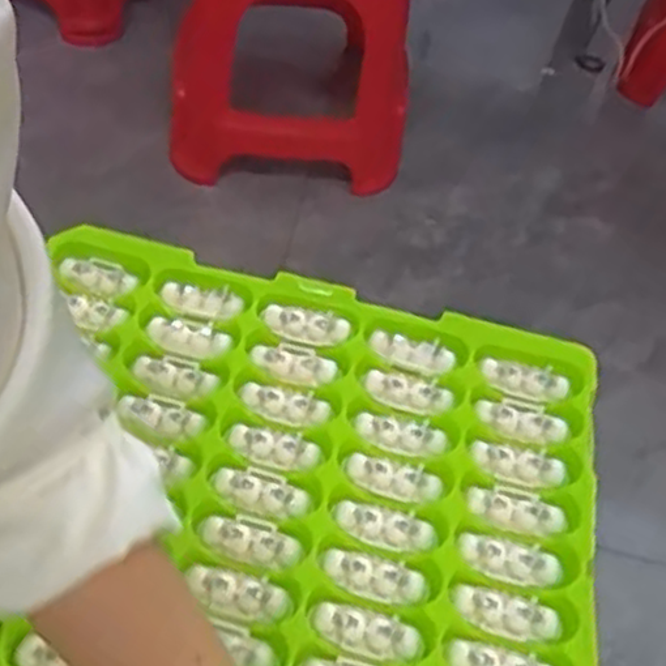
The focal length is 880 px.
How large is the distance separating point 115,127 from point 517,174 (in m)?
0.785

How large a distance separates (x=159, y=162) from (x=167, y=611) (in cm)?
115.8

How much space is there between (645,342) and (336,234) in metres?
0.493

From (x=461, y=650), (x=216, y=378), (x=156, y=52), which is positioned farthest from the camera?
(x=156, y=52)

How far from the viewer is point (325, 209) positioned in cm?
147.7

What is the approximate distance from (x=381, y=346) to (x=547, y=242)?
0.941m

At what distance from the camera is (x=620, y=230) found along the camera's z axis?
5.019 ft

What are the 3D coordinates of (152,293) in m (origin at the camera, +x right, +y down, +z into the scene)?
(-0.129, -0.028, 0.615)

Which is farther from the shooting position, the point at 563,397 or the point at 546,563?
the point at 563,397

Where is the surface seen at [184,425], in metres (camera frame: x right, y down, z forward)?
(-0.097, 0.060, 0.574)

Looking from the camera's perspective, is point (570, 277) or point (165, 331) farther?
point (570, 277)

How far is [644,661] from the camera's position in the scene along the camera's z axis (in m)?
1.129

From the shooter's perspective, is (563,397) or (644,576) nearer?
(563,397)

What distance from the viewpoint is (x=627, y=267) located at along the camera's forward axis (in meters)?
1.469

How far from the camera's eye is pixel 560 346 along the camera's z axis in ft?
2.038

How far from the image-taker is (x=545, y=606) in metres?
0.541

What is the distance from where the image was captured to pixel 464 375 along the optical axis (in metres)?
0.610

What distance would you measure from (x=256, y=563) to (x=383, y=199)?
1030 millimetres

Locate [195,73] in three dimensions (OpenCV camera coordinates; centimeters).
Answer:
(-21.2, -40.2, 131.6)

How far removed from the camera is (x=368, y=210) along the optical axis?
4.806 ft

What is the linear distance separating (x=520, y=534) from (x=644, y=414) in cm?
81.6

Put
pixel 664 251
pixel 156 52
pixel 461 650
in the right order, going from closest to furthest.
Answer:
pixel 461 650
pixel 664 251
pixel 156 52

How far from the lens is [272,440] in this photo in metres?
0.576
